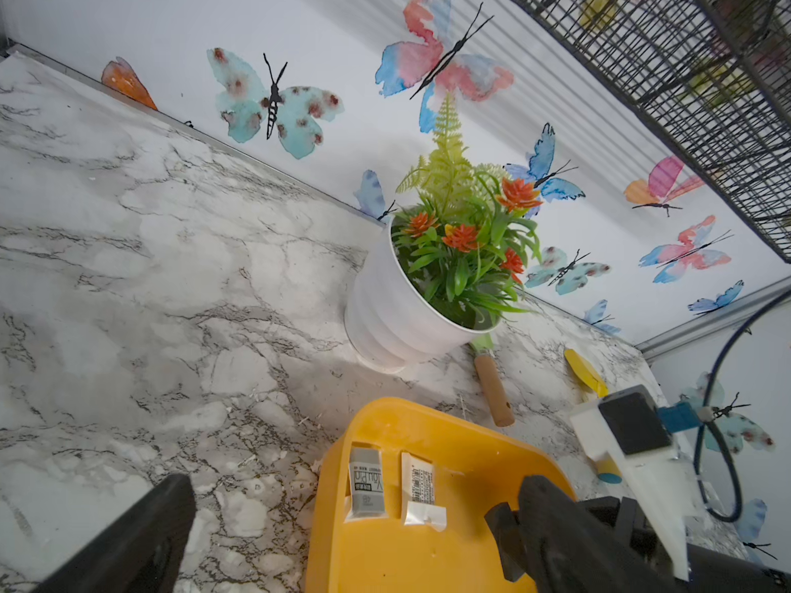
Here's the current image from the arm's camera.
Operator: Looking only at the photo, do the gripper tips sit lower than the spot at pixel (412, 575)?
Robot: No.
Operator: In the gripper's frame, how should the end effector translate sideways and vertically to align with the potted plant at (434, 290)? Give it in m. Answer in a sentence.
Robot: To center the potted plant at (434, 290) on the tool axis, the gripper moves 0.066 m to the right and 0.034 m down.
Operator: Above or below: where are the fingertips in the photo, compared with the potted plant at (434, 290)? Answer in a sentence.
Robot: The fingertips appear below the potted plant at (434, 290) in the photo.
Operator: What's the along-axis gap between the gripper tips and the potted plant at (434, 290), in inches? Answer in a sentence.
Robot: Projected onto the approach axis, the distance from the fingertips to the potted plant at (434, 290) comes to 7.4 in.
